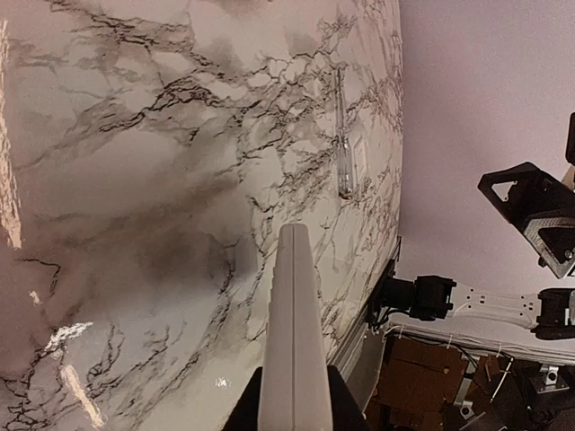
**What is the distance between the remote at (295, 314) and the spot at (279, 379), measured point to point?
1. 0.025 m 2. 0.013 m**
1.

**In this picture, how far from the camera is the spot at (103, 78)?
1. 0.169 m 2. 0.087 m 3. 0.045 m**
2.

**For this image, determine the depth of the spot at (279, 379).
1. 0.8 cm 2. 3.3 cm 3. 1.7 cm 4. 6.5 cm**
4.

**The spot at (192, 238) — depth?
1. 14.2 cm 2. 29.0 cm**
1.

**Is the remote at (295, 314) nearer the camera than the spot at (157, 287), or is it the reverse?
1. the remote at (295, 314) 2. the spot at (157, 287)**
1.

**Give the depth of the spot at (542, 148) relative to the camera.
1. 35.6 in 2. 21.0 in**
2.

